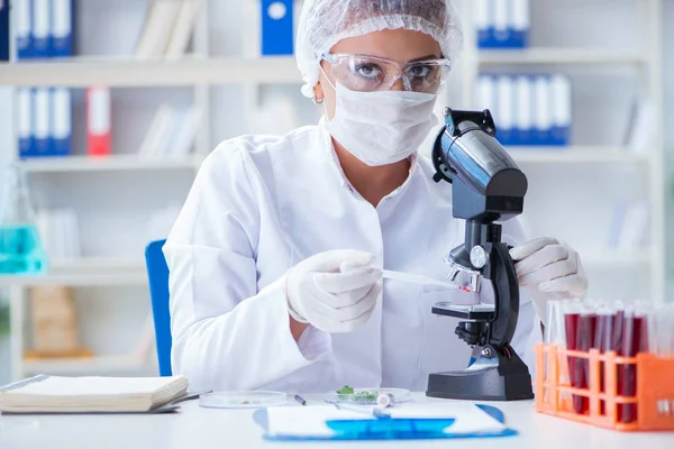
Query: Before I do anything, I need to know how wide the white lab coat near column 289, row 229 is. Use m. A rough figure will do.
Result: 0.5 m
Query: Before I do anything, I need to know how wide the white latex glove near column 334, row 290 is. Use m. A rough figure will do.
Result: 0.1 m
Query: What's the range from the camera to the black microscope near column 482, row 258? Use m. A rough figure will do.
Result: 1.5 m
Query: If you measured the petri dish near column 370, row 396 with a tape, what would you get along its longest side? Use m. A rough figure will do.
Result: 0.1 m
